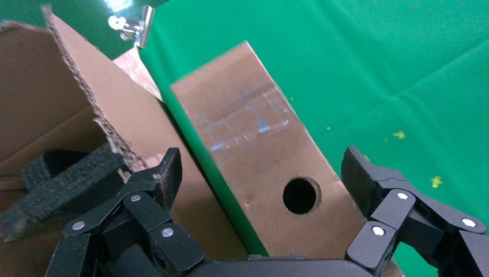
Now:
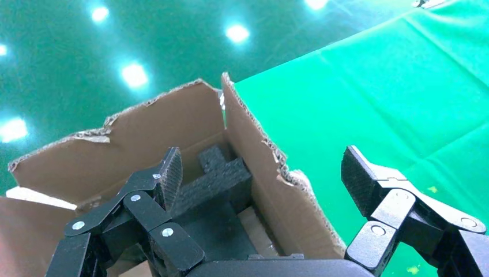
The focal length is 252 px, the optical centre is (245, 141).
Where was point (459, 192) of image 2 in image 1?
[433, 136]
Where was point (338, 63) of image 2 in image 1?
out of view
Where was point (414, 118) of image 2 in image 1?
[391, 38]
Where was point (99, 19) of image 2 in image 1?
out of view
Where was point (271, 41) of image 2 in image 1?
out of view
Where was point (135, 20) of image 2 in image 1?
out of view
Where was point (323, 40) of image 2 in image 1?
out of view
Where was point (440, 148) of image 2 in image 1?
[420, 79]
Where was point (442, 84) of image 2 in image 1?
out of view
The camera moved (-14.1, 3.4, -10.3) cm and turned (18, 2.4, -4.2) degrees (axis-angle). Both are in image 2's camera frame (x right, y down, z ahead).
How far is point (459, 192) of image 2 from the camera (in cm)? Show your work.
Same point in image 1: (433, 136)
Lens distortion: small
Corrected for the turn = (433, 136) rotated by (-18, -2.4, 4.2) degrees = (423, 230)
Shift in y = 230 - 192 = 38 px
Pixels from centre = 230 - 141 = 89 px
Depth = (focal length × move down - pixels from centre × move ahead) / shift = (252 × 3.4 - 89 × (-10.3)) / 38 = (856.8 - (-916.7)) / 38 = 1773.5 / 38 = 46.7 cm
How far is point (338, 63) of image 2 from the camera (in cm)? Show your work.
Same point in image 1: out of view, so can't triangulate
Depth by eye ≈ 57.0 cm
